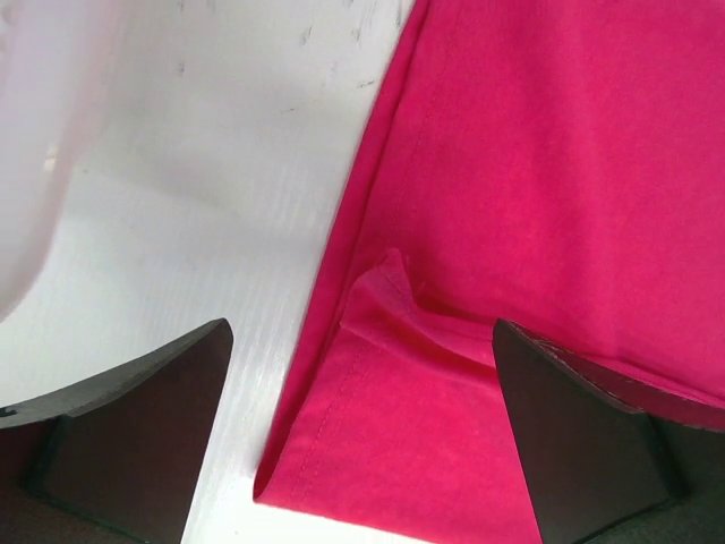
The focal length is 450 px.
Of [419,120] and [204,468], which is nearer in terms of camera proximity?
[419,120]

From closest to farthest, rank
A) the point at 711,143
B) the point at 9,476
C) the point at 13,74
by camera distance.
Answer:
the point at 9,476
the point at 13,74
the point at 711,143

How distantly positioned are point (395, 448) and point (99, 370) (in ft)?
0.454

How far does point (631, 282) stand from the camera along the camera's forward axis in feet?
0.671

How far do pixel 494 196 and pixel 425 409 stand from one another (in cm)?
10.3

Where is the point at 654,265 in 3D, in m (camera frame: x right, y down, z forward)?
(0.139, -0.006, 0.204)

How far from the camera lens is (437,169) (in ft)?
0.605

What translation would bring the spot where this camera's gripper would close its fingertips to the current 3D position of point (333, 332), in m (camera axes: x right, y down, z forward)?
(-0.011, 0.007, 0.042)

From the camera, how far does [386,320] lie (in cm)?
18.1

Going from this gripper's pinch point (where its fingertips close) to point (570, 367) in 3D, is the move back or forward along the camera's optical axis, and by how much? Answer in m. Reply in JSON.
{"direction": "back", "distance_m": 0.053}

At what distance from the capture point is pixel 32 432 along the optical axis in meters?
0.061

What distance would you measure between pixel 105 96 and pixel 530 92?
0.169 metres

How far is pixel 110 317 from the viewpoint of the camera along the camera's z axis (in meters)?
0.184

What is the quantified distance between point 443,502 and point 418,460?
29 millimetres

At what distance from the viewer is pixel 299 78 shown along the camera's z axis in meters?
0.171

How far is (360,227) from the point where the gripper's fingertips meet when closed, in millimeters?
52

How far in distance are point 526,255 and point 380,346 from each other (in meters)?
0.078

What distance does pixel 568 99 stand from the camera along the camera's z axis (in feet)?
0.594

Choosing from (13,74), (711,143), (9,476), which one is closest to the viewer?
(9,476)

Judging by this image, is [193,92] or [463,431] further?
[463,431]

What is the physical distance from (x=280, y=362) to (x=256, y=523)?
0.286 ft

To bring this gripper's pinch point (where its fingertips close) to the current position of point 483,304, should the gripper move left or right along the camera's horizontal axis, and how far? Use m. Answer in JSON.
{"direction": "right", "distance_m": 0.056}

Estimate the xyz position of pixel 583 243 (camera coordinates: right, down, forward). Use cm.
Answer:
(9.9, -1.6, 19.5)

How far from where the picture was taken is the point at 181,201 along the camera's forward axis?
176 mm

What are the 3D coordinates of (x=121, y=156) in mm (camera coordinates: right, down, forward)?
(-95, -48, 170)

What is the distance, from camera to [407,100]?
17.6 centimetres

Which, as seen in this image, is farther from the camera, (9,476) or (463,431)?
(463,431)
